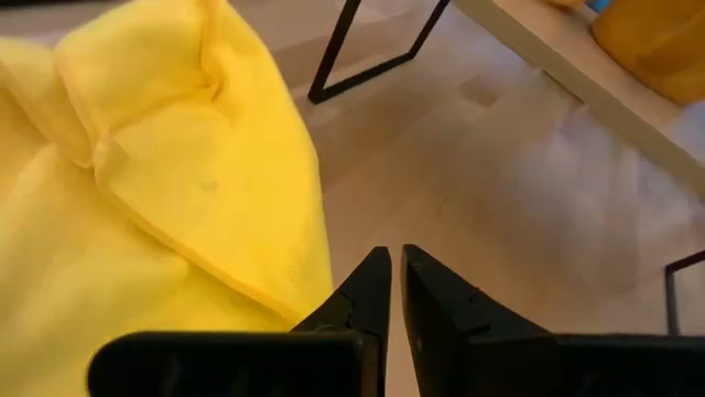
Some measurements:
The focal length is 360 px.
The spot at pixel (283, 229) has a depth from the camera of 19.7 centimeters.
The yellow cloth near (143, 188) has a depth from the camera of 18.7 centimeters.
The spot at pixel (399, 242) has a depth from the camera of 26.6 centimeters.
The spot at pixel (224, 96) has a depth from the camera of 23.4 centimeters.
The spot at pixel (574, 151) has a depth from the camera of 48.8 centimeters.
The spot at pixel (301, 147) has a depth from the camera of 22.8 centimeters.
